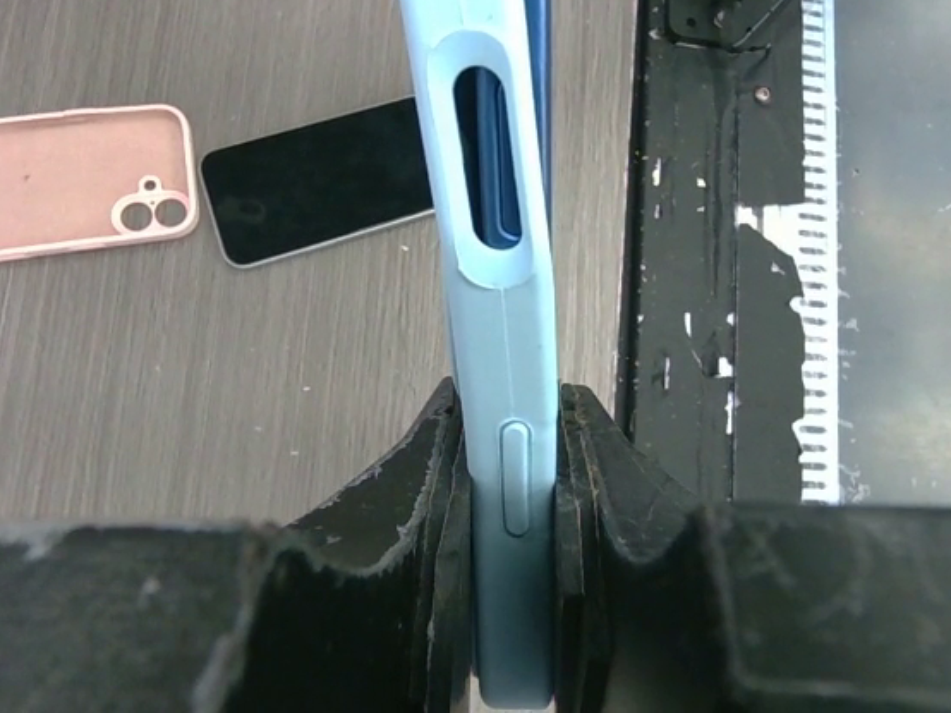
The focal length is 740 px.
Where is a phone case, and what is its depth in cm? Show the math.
Position in the image: (64, 181)
Edges: (29, 115), (45, 253)
Apparent size = sqrt((45 - 29)**2 + (253 - 115)**2) = 139 px
Actual size ~ 7.8 cm
Depth = focal length * actual size / apparent size = 740 * 7.8 / 139 = 41.5 cm
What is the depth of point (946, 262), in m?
0.477
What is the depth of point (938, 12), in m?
0.511
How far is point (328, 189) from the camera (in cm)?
41.7
